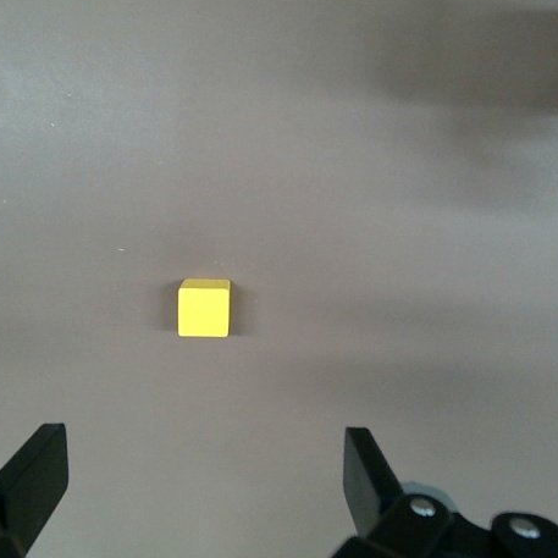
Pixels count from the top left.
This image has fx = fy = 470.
> Based on this wrist cam shot, is the yellow block near (204, 298) left of where the TCP is now?
yes
> Moving forward 500 millimeters along where it's aimed, does the hand stay short of the yellow block near (204, 298)?
no
